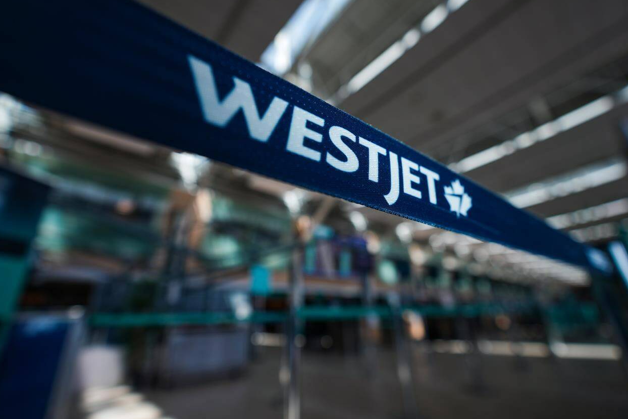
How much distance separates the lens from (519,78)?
6252 mm

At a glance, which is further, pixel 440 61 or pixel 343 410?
pixel 440 61

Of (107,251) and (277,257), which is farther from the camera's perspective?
(107,251)

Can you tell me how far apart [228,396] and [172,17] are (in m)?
7.36

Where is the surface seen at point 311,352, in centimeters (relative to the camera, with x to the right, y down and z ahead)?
(-12, 684, 1314)

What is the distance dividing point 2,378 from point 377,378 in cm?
726

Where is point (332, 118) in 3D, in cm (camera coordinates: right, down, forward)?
(8, -38, 114)

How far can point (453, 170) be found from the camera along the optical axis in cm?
166

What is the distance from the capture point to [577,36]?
5380 millimetres

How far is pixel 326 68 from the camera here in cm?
723

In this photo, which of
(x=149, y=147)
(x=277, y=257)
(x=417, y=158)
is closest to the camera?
(x=417, y=158)

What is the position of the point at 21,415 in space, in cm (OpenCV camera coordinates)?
(-356, 250, 329)

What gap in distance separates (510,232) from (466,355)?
18.9ft

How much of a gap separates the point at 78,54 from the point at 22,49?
0.32ft

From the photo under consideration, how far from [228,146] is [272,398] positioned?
615 centimetres

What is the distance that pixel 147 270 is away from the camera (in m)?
9.33

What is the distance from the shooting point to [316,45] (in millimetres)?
6625

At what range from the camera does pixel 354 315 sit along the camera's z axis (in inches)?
193

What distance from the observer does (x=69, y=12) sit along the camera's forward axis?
26.8 inches

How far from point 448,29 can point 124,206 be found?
1177cm

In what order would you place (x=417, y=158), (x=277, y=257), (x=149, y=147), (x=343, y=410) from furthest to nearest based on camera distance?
(x=149, y=147) > (x=277, y=257) > (x=343, y=410) > (x=417, y=158)

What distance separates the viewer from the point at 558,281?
88.8 feet

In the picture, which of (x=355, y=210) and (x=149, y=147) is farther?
(x=355, y=210)
